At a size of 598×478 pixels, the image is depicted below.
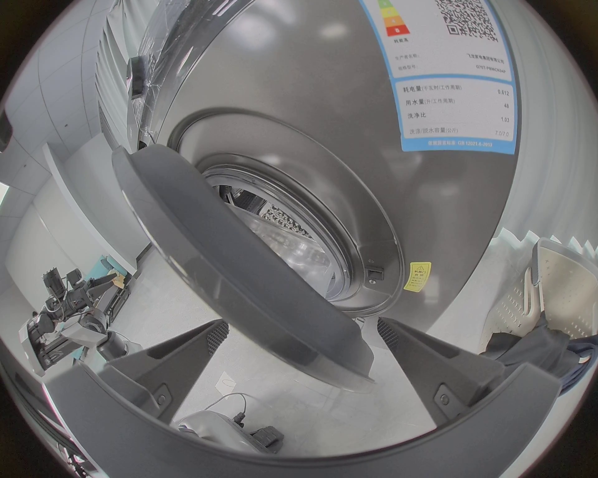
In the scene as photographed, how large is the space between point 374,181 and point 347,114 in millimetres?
45

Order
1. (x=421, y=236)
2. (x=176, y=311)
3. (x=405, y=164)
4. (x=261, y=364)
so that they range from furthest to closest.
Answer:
(x=176, y=311) → (x=261, y=364) → (x=421, y=236) → (x=405, y=164)

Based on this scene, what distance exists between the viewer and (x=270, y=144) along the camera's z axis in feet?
0.389

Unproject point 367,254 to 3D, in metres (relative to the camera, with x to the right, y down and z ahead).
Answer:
(0.071, 0.017, 0.162)

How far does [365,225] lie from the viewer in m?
0.134

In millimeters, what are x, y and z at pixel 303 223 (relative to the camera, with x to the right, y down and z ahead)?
(4, -16, 169)

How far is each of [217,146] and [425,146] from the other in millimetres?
182

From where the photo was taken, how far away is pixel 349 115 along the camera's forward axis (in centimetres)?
7.4

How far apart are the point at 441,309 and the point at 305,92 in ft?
0.852

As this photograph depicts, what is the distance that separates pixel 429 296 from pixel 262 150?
229mm

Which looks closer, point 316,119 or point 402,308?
point 316,119

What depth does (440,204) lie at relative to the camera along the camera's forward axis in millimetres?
82

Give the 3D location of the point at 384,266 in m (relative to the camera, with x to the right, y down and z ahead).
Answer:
(0.090, 0.029, 0.158)

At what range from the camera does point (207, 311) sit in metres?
0.879

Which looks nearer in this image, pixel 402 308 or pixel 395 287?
pixel 395 287

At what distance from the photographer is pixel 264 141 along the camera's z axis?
0.118 metres

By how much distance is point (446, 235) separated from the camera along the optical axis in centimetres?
9.3

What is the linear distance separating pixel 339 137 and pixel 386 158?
0.031 meters

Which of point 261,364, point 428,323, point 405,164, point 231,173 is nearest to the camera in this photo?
point 405,164

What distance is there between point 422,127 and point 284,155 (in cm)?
9.7

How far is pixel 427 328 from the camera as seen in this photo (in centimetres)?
20.4

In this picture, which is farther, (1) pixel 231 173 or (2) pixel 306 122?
(1) pixel 231 173

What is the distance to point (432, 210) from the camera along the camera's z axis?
8.8 centimetres
